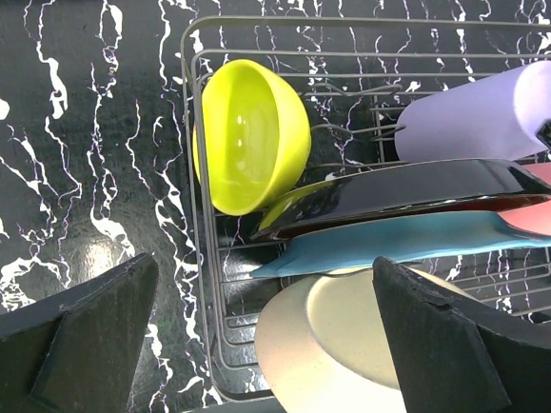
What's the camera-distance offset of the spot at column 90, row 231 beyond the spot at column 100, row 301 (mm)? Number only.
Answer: 222
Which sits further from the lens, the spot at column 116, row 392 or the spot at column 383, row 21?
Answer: spot at column 383, row 21
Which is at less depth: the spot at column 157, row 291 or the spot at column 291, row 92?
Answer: spot at column 291, row 92
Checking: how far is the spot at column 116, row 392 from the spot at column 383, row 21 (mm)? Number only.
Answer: 422
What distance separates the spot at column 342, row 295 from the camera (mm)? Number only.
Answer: 283
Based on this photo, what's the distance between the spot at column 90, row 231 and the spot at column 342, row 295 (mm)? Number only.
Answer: 219
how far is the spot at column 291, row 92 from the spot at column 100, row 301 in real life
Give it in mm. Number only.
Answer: 204
